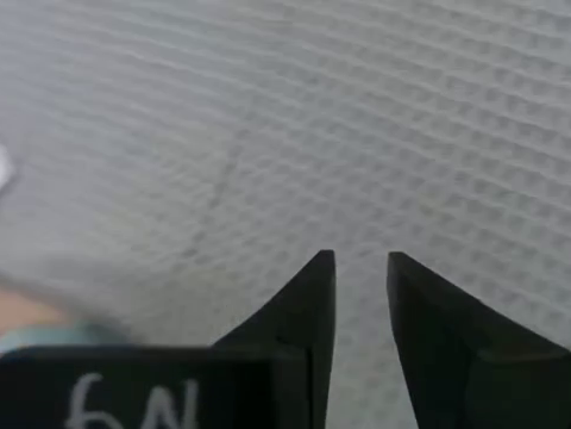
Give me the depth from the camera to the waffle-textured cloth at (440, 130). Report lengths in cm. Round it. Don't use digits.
twelve centimetres
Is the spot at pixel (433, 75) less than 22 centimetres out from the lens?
yes
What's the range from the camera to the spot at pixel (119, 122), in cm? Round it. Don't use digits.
seventeen centimetres
